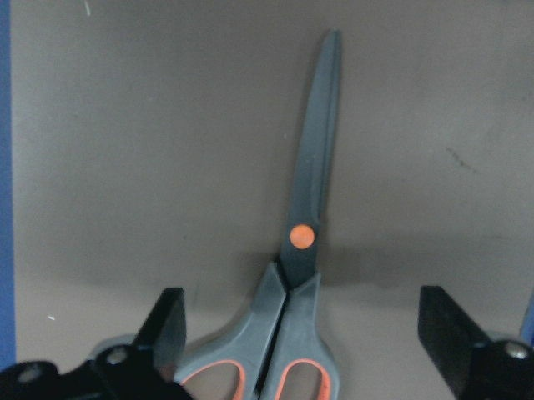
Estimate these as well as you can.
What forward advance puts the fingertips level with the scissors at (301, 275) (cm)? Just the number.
0.6
